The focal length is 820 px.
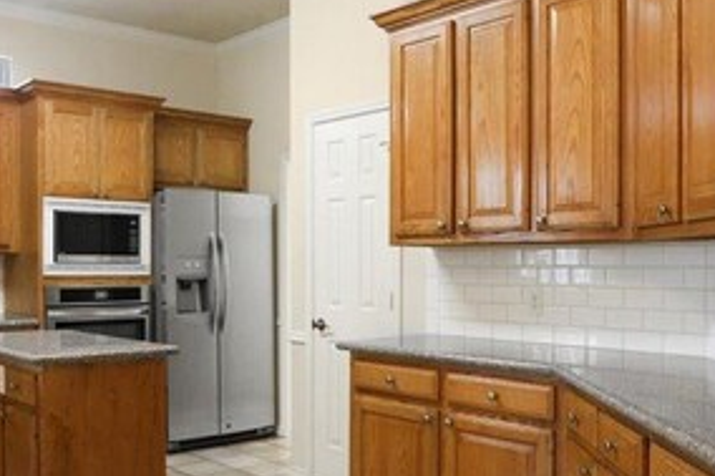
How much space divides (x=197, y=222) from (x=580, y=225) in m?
3.19

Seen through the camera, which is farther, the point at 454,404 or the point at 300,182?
the point at 300,182

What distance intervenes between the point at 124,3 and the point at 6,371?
11.0 feet

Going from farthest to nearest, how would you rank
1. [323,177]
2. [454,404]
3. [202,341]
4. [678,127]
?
[202,341] > [323,177] > [454,404] > [678,127]

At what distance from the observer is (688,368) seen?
2.84m

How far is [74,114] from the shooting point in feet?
17.2

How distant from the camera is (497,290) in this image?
12.6 feet

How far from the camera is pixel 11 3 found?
5.64 meters

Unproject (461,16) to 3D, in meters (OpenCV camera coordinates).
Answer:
(0.43, -0.94, 3.53)

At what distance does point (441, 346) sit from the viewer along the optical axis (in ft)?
11.4

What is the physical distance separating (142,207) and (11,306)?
3.66ft

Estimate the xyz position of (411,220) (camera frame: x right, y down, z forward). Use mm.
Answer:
(236, -77, 3732)

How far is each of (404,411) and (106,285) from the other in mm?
2705

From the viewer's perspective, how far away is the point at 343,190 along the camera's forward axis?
14.8 ft

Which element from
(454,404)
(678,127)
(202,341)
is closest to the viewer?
(678,127)

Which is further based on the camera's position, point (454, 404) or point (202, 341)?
point (202, 341)

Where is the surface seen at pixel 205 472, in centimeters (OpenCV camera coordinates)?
(-95, 145, 494)

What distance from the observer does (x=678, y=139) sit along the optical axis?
2633mm

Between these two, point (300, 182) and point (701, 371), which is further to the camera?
point (300, 182)

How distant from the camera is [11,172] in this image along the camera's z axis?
207 inches

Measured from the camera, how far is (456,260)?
3994 mm

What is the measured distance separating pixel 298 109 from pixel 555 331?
2.03 meters

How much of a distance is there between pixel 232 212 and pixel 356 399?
2583 mm
